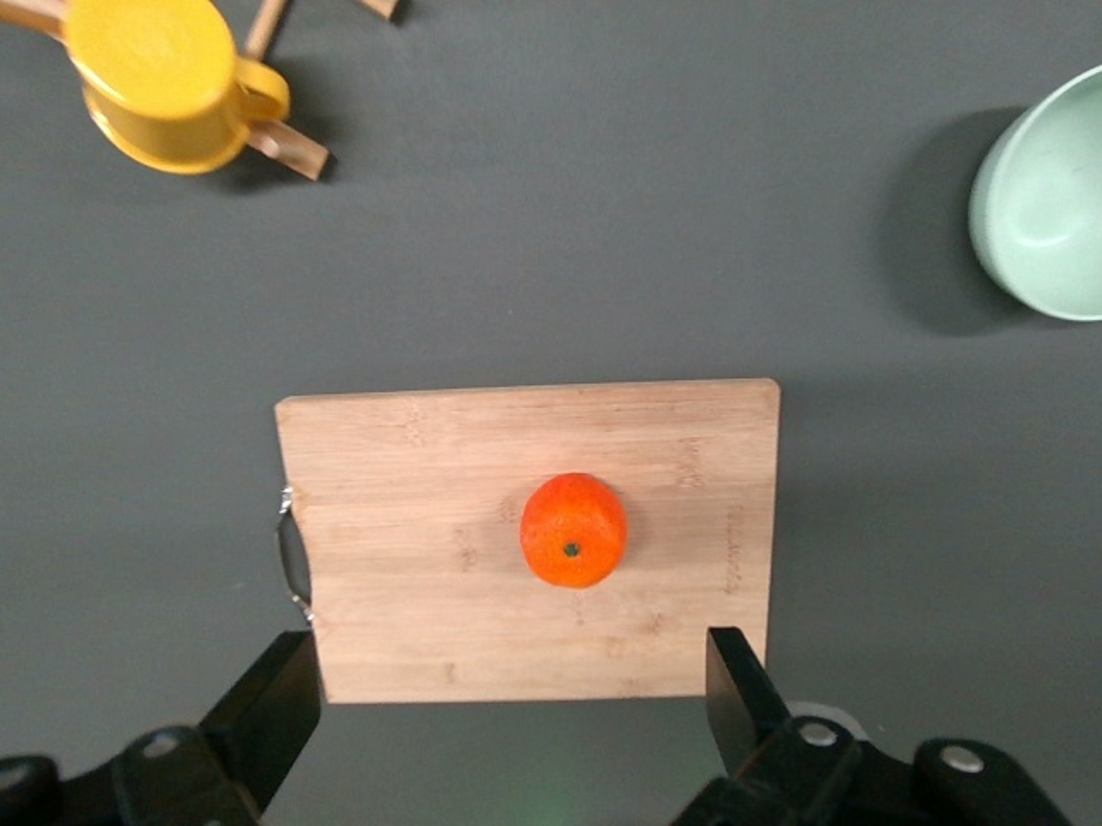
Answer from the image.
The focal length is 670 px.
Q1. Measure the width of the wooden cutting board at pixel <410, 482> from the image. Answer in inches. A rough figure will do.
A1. 13 inches

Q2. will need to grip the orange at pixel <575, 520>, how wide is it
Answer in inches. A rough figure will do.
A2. 3 inches

